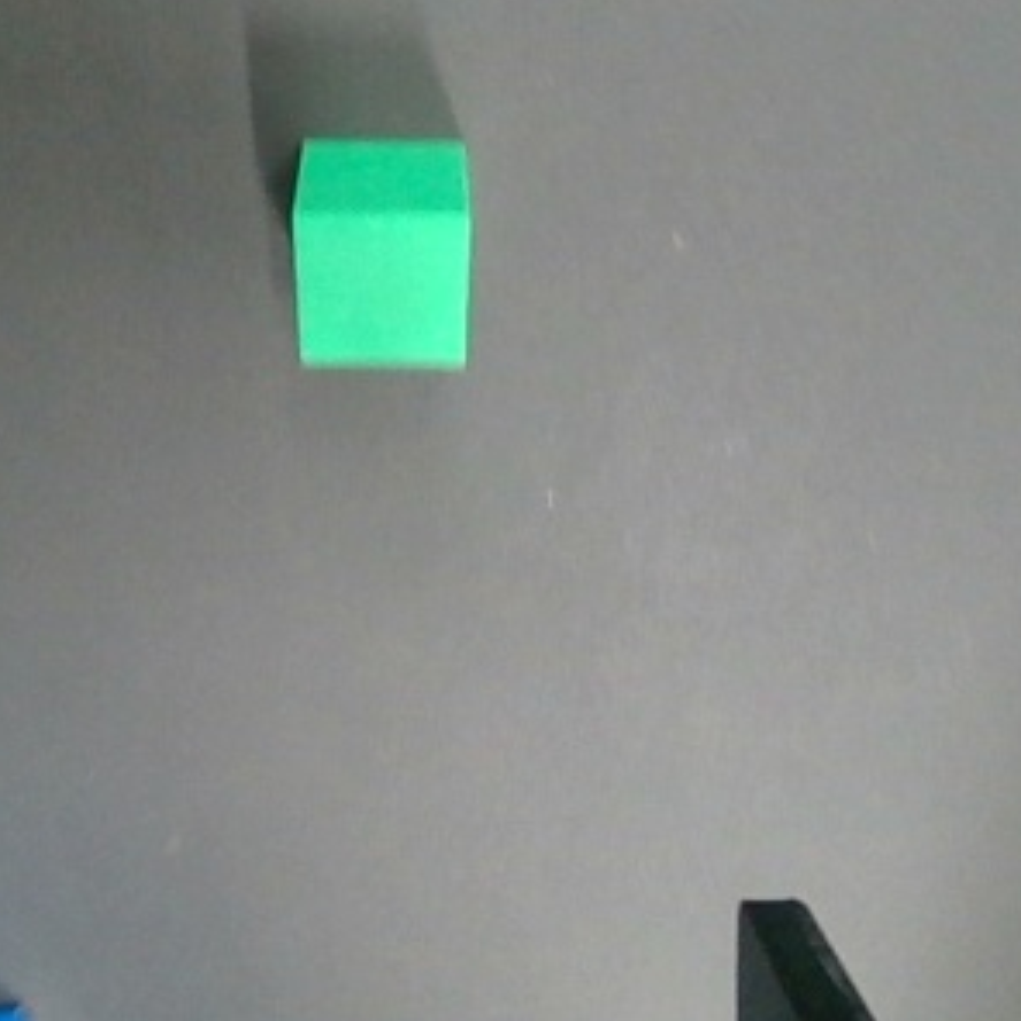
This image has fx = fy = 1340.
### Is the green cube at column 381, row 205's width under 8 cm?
Yes

